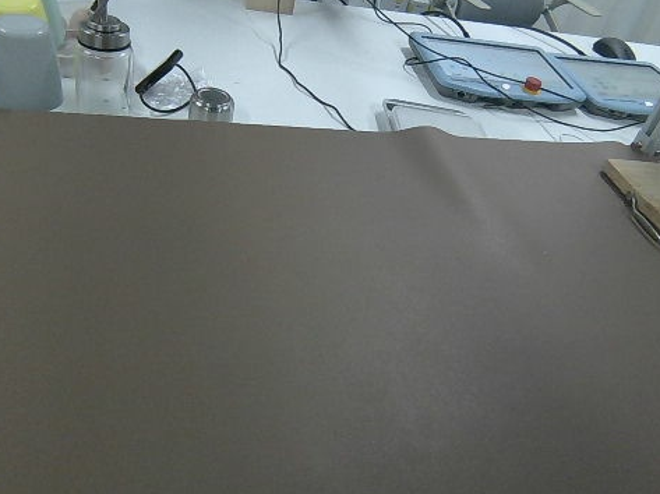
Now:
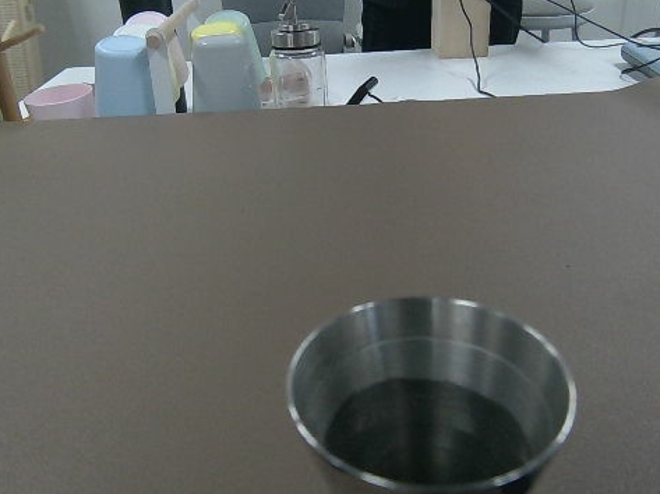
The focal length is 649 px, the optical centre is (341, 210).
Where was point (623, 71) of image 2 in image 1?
[406, 60]
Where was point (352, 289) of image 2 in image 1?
[149, 376]
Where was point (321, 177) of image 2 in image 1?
[124, 227]
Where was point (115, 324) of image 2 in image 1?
out of view
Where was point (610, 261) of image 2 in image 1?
[349, 348]
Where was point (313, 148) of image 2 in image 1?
[116, 182]
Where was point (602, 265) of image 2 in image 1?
[343, 352]
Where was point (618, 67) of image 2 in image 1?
[404, 54]
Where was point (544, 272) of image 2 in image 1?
[301, 360]
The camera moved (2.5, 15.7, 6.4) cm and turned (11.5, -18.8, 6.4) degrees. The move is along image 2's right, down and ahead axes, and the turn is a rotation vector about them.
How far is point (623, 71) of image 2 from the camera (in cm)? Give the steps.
In image 1: (406, 60)
Lens distortion: small
With the camera's turn undone = (406, 60) rotated by (-11.5, 18.8, -6.4) degrees = (620, 167)
Parallax in y = 167 - 71 = 96 px
Pixels from centre = 167 - 210 = -43 px
Depth = (focal length · move down - pixels from centre · move ahead) / parallax = (649 · 15.7 - (-43) · 6.4) / 96 = (10189.3 - (-275.2)) / 96 = 10464.5 / 96 = 109.0 cm
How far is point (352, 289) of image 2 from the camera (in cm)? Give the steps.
In image 1: (149, 376)
Lens distortion: small
With the camera's turn undone = (149, 376) rotated by (-11.5, 18.8, -6.4) degrees = (389, 525)
Parallax in y = 525 - 289 = 236 px
Pixels from centre = 525 - 210 = 315 px
Depth = (focal length · move down - pixels from centre · move ahead) / parallax = (649 · 15.7 - 315 · 6.4) / 236 = (10189.3 - 2016) / 236 = 8173.3 / 236 = 34.6 cm
